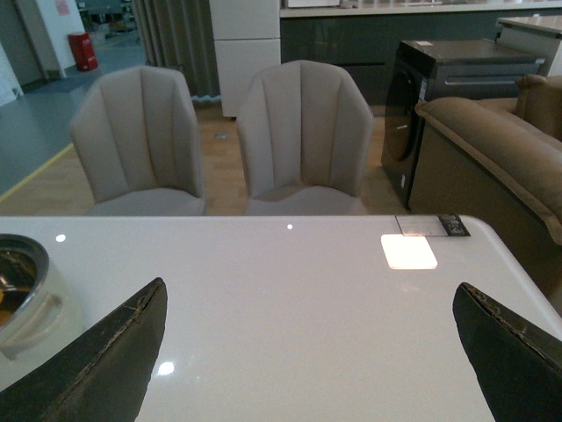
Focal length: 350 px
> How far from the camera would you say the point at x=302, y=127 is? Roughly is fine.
127 cm.
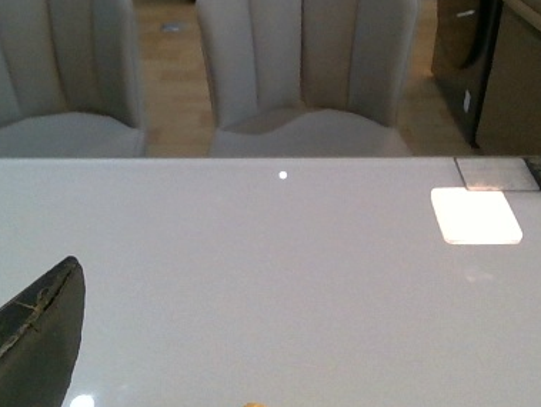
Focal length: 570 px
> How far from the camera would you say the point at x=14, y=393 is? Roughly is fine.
8 cm.
